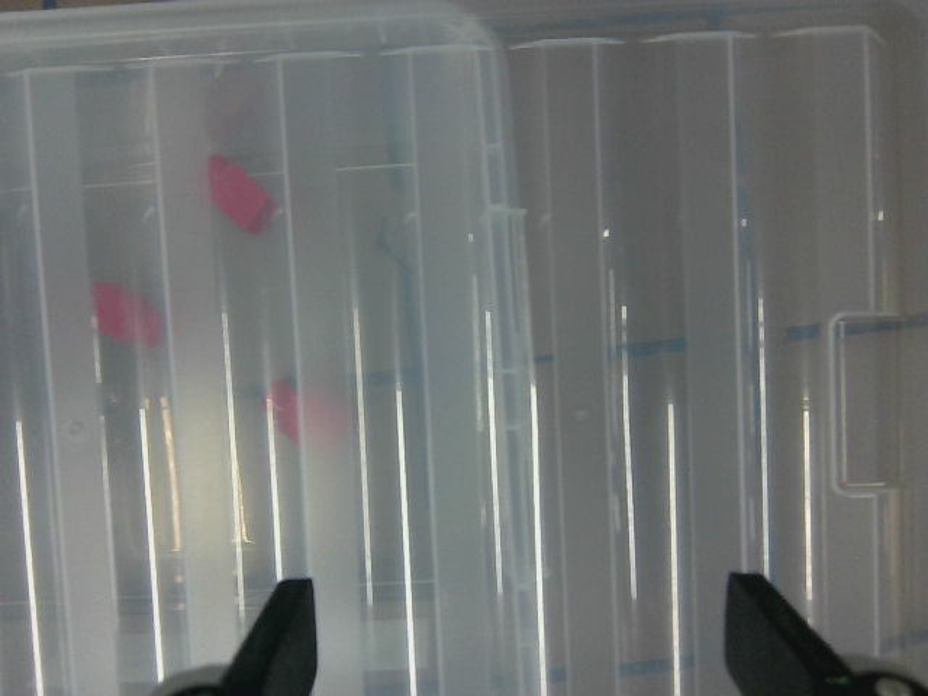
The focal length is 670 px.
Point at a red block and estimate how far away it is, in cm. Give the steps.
Pixel: (239, 196)
Edges: (209, 170), (267, 222)
Apparent span = sqrt((267 - 209)^2 + (222 - 170)^2) = 78 px
Actual span: about 3.6 cm
Depth = focal length * actual span / apparent span = 670 * 3.6 / 78 = 30.9 cm
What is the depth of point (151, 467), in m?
0.32
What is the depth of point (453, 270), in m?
0.31
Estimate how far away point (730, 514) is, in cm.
31.9
